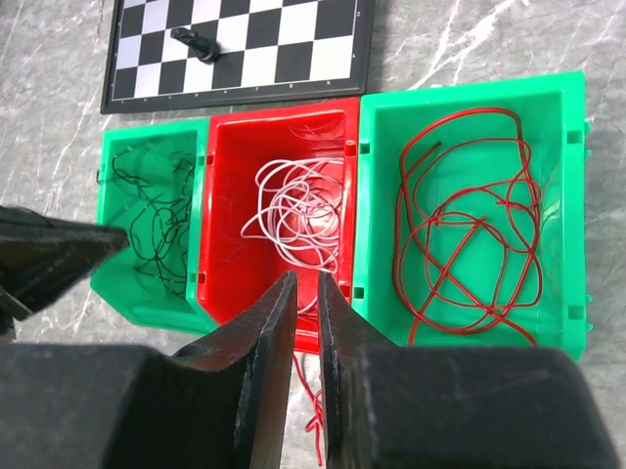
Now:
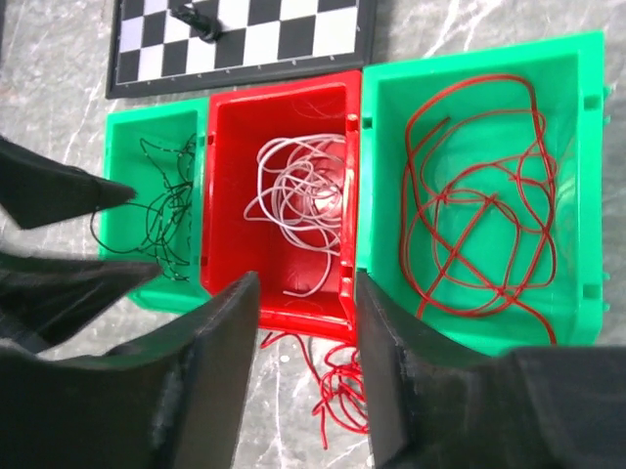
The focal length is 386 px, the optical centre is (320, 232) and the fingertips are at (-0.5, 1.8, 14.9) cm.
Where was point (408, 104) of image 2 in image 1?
[403, 131]
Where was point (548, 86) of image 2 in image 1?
[532, 117]
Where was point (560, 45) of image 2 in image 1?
[545, 83]
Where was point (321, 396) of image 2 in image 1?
[314, 412]
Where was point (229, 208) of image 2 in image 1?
[226, 226]
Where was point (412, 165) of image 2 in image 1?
[405, 188]
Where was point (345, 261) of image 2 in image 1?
[343, 280]
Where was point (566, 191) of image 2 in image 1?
[551, 216]
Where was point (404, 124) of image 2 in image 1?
[399, 150]
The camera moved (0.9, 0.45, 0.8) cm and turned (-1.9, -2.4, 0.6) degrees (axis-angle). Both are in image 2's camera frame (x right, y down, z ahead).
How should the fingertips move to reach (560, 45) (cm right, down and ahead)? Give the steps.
Same point in image 1: (545, 83)
Lens distortion: small
Without the rotation = (545, 83) rotated by (1.9, 2.4, -0.6) degrees = (569, 61)
Disparity in y = 61 - 45 = 16 px
Pixels from centre = 61 - 232 = -171 px
Depth = (focal length * move down - pixels from centre * move ahead) / disparity = (386 * 0.45 - (-171) * 0.8) / 16 = (173.7 - (-136.8)) / 16 = 310.5 / 16 = 19.4 cm
Right of the camera ~ 12.3 cm
Down from the camera ~ -9.5 cm
From the fingertips = (right, down, depth) - fingertips = (12.3, -9.5, 19.4) - (-0.5, 1.8, 14.9) = (12.8, -11.3, 4.5) cm
Between the fingers? no
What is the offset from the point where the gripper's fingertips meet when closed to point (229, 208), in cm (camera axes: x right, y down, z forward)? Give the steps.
Same point in image 1: (226, 226)
Lens distortion: small
Without the rotation = (226, 226) rotated by (1.9, 2.4, -0.6) degrees = (243, 214)
Disparity in x = 243 - 229 = 14 px
Pixels from centre = 243 - 320 = -77 px
Depth = (focal length * move right - pixels from centre * move ahead) / disparity = (386 * 0.9 - (-77) * 0.8) / 14 = (347.4 - (-61.6)) / 14 = 409 / 14 = 29.2 cm
Right of the camera = (x - centre x) * depth / focal length = (229 - 320) * 29.2 / 386 = -6.9 cm
Down from the camera = (y - centre y) * depth / focal length = (208 - 232) * 29.2 / 386 = -1.8 cm
From the fingertips = (right, down, depth) - fingertips = (-6.9, -1.8, 29.2) - (-0.5, 1.8, 14.9) = (-6.4, -3.6, 14.3) cm
Between the fingers? no
